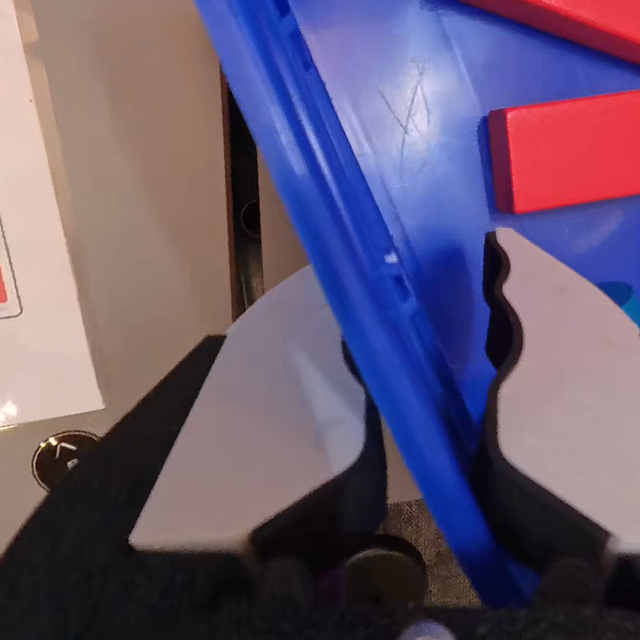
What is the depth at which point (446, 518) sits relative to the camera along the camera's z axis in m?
0.082

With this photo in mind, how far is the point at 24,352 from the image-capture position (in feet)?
0.937

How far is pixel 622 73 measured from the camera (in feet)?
0.466

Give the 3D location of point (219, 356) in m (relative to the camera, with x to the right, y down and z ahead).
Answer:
(-0.015, 0.005, 0.094)

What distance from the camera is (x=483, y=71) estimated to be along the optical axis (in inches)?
5.66

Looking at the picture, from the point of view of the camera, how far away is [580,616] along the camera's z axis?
50 mm

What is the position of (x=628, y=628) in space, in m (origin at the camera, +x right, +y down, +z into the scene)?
(0.029, 0.029, 0.048)

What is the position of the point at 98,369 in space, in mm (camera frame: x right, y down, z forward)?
(-100, 21, 290)

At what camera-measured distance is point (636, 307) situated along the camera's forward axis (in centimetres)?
14.9

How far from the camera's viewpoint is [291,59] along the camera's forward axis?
8.6 cm

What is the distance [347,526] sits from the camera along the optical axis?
0.244 ft

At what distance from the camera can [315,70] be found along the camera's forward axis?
0.146m
